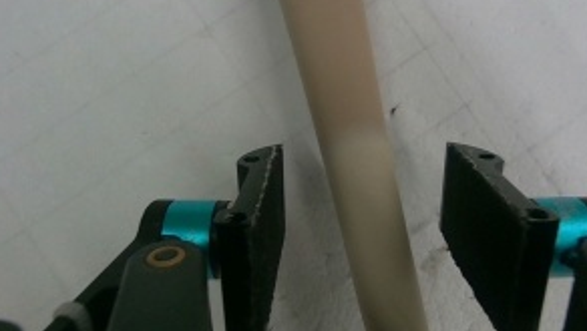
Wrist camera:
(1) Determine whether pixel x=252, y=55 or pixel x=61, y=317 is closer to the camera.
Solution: pixel x=61, y=317
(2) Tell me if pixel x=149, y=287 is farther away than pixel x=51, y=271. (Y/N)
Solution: N
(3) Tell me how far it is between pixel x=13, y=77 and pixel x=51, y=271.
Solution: 0.053m
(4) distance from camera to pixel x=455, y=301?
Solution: 0.116m
